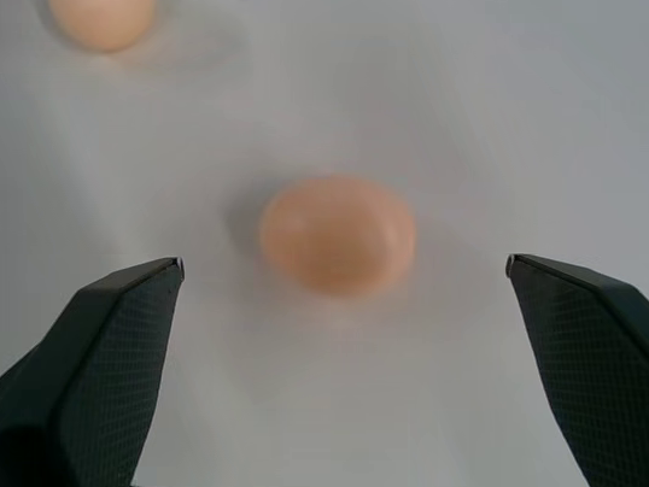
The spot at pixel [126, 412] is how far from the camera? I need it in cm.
7.2 cm

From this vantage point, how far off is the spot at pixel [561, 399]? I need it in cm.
8.3 cm

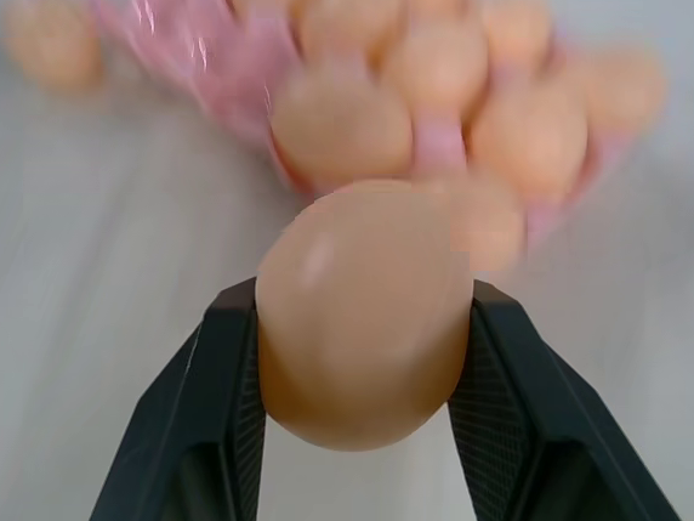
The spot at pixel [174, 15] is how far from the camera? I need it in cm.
21.3 cm

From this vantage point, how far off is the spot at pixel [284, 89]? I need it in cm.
16.6 cm

